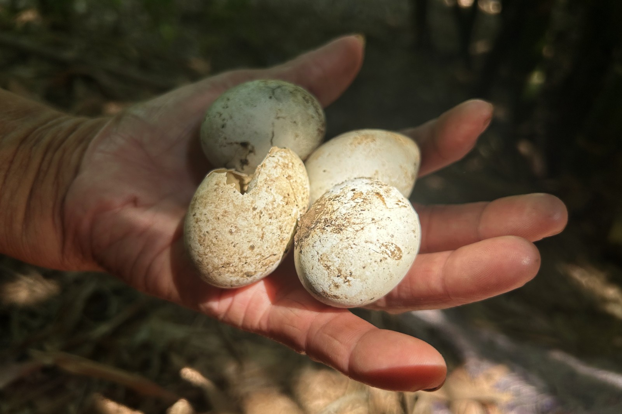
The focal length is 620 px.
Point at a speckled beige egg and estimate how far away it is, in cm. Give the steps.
Pixel: (245, 220)
Opposite edges: (201, 276), (298, 158)
Size in pixels = √((298 − 201)² + (276 − 158)²) = 153 px
True size ≈ 5.2 cm
Depth = focal length × true size / size in pixels = 620 × 5.2 / 153 = 21.1 cm
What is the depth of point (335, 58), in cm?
28.2
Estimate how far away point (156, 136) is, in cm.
26.0
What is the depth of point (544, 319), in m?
0.303
